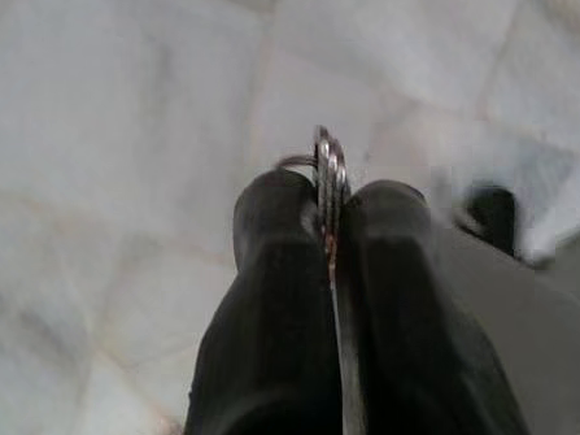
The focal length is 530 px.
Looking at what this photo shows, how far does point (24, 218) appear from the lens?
0.61 metres

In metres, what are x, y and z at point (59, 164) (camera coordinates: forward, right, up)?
(0.610, -0.268, 0.062)

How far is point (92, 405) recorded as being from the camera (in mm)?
649

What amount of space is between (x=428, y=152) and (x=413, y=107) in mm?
59

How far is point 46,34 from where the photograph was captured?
592 millimetres

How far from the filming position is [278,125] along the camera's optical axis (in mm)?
625

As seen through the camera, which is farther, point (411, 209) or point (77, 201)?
point (77, 201)

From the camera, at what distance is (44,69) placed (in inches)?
23.48

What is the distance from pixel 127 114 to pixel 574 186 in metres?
0.56

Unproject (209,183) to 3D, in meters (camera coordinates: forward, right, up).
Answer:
(0.627, -0.096, 0.040)

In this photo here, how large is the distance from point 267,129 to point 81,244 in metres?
0.26

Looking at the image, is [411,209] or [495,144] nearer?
[411,209]

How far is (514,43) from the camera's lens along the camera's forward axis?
0.65 metres

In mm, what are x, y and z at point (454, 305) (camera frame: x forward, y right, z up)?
(67, 20, -11)

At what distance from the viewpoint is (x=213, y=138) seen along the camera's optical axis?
620 millimetres

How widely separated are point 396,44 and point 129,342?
480 mm

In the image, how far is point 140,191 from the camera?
621 mm

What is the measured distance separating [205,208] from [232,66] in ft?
0.56

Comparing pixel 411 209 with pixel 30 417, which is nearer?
pixel 411 209

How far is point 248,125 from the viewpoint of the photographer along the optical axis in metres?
0.62

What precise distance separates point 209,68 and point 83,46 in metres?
0.14
